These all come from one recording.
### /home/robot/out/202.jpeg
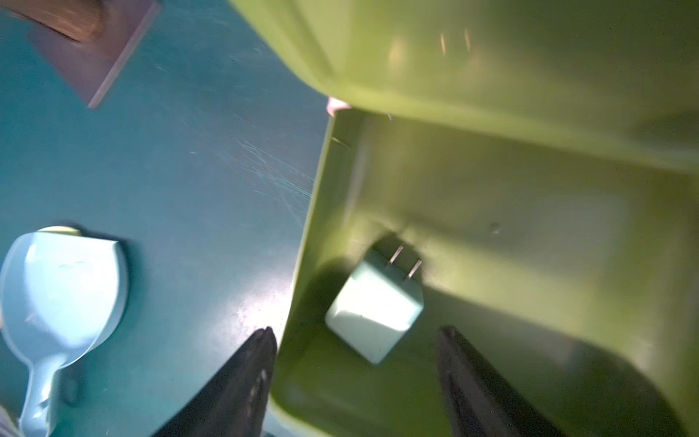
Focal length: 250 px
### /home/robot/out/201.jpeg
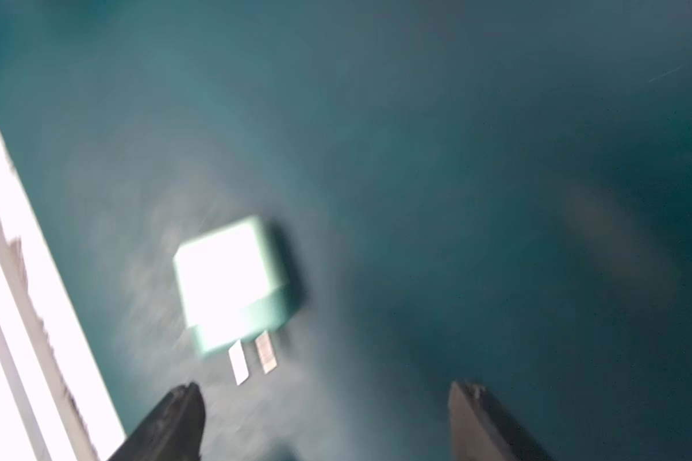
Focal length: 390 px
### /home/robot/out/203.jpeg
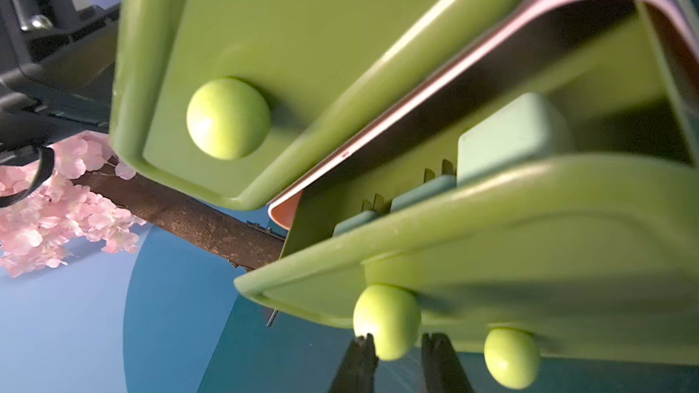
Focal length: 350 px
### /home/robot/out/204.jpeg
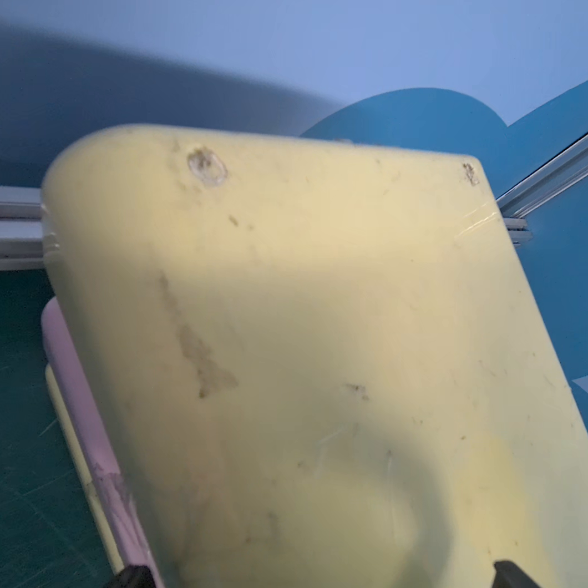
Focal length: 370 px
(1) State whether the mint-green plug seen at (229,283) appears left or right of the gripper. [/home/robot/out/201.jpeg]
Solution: Horizontally, the mint-green plug seen at (229,283) is offset from the gripper to the left.
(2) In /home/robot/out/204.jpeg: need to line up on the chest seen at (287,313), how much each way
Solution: Before approaching the chest seen at (287,313), the arm must first move 1.0 cm left and 5.0 cm up.
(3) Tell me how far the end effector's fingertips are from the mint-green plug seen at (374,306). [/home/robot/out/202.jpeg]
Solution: The separation between the fingertips and the mint-green plug seen at (374,306) measures 5.2 cm.
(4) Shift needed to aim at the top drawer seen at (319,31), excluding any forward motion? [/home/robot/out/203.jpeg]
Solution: To aim the arm at the top drawer seen at (319,31), jog it 2.0 cm left and 7.9 cm up.
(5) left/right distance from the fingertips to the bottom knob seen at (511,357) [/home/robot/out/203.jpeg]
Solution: Seen from the wrist camera, the bottom knob seen at (511,357) is offset from the fingertips by 4.6 cm right.
